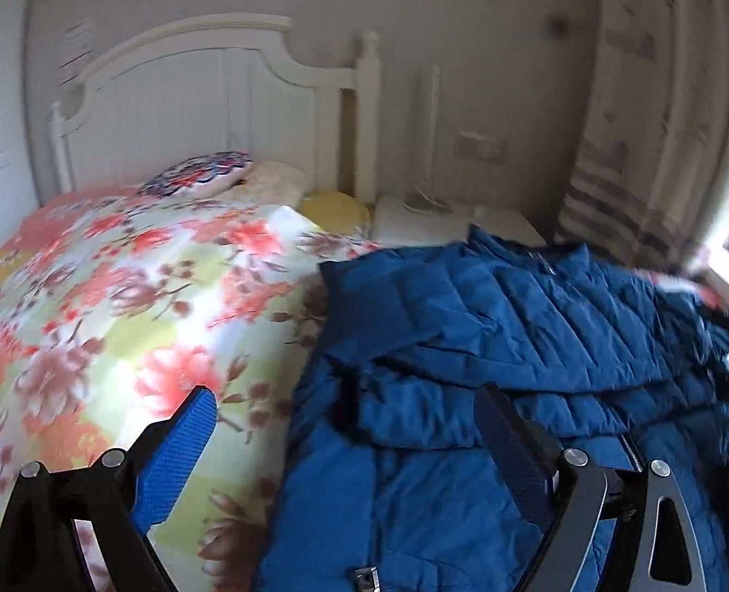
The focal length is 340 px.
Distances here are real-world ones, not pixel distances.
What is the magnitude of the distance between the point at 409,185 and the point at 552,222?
56.3 centimetres

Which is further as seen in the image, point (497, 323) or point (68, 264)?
point (68, 264)

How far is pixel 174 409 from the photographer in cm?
20.7

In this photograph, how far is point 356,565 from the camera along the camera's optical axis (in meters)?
0.128

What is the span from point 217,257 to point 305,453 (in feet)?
0.767

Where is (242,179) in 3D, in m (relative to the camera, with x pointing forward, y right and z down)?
(0.879, -0.345, -0.335)

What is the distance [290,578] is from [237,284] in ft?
0.880

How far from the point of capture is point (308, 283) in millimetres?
364

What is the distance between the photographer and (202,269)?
30.7cm

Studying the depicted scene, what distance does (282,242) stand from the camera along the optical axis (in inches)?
16.23

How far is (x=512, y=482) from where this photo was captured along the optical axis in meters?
0.076

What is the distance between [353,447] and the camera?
0.186 meters

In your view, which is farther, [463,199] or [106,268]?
[463,199]

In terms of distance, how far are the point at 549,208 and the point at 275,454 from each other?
122.3 cm

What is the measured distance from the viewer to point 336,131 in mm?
972

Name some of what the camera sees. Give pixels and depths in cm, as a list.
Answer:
- striped curtain [615, 183]: 69.0 cm
- white nightstand [431, 221]: 93.2 cm
- blue quilted jacket [534, 330]: 23.7 cm
- floral bedspread [126, 308]: 23.6 cm
- white headboard [213, 102]: 91.8 cm

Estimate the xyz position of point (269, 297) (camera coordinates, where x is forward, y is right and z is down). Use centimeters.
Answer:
(33.5, -9.7, 0.2)
